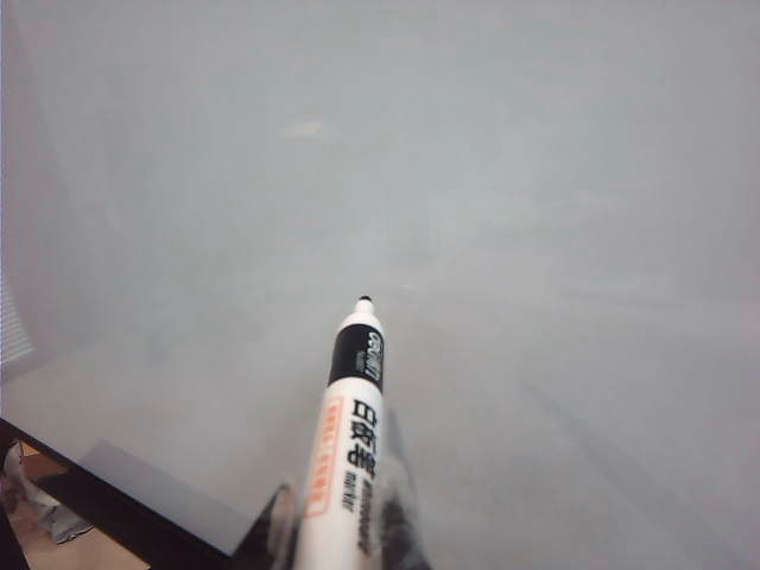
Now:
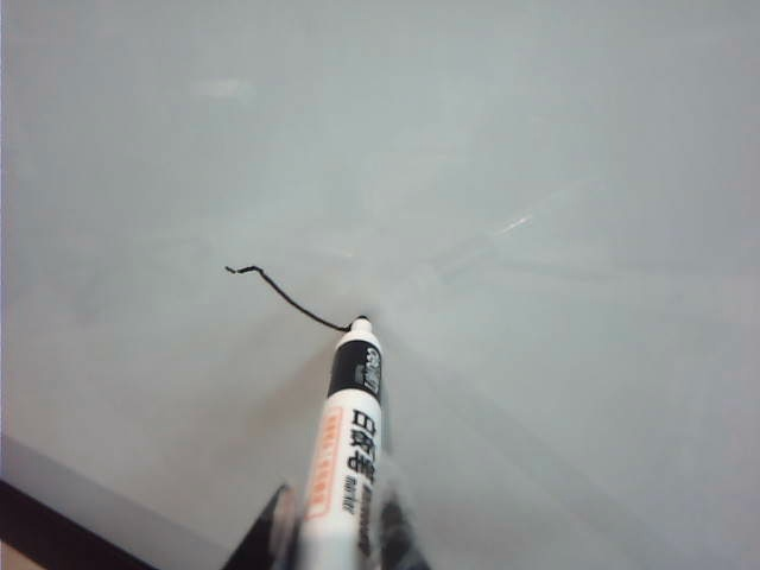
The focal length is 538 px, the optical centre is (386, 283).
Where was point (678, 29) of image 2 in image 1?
[741, 16]
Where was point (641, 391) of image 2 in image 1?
[723, 338]
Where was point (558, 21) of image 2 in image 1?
[641, 17]
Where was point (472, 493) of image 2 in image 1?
[560, 454]
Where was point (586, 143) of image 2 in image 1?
[667, 114]
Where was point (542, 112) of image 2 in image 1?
[628, 91]
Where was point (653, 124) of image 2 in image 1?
[725, 94]
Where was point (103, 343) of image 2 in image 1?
[223, 329]
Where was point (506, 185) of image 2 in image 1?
[596, 156]
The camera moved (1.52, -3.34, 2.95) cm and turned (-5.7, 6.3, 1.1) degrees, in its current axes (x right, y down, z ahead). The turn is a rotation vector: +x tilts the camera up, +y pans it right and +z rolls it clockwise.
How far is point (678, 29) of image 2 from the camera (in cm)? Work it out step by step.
Match in image 1: (741, 16)
Lens distortion: small
Without the rotation = (741, 16) rotated by (5.7, -6.3, -1.1) degrees = (673, -41)
Disparity in y = -41 − 29 = -70 px
Pixels from centre = -41 − 283 = -324 px
Depth = (focal length × move down − pixels from centre × move ahead) ÷ disparity = (538 × (-3.34) − (-324) × 2.95) ÷ (-70) = (-1796.92 − (-955.8)) ÷ (-70) = -841.12 ÷ (-70) = 12.0 cm
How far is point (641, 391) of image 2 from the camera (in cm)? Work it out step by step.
Match in image 1: (723, 338)
Lens distortion: small
Without the rotation = (723, 338) rotated by (5.7, -6.3, -1.1) degrees = (645, 277)
Disparity in y = 277 − 391 = -114 px
Pixels from centre = 277 − 283 = -6 px
Depth = (focal length × move down − pixels from centre × move ahead) ÷ disparity = (538 × (-3.34) − (-6) × 2.95) ÷ (-114) = (-1796.92 − (-17.7)) ÷ (-114) = -1779.22 ÷ (-114) = 15.6 cm
